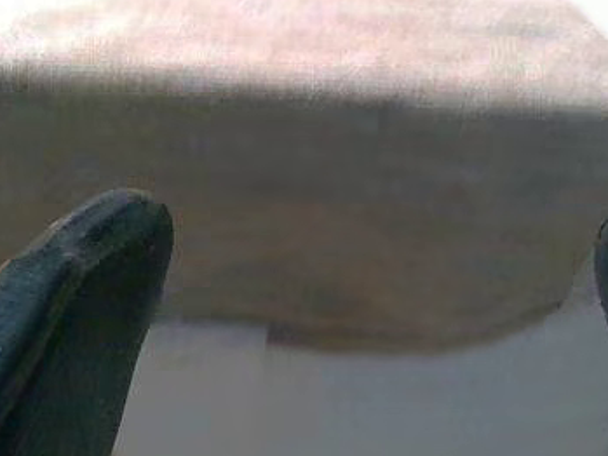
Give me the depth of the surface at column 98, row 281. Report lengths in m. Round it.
0.08 m

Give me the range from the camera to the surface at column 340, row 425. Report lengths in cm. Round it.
28 cm

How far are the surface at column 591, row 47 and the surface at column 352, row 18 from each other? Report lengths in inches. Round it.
3 in

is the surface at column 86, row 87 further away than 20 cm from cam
No

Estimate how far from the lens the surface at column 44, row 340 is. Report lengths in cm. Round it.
7 cm

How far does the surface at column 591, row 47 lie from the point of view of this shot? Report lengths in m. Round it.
0.19 m

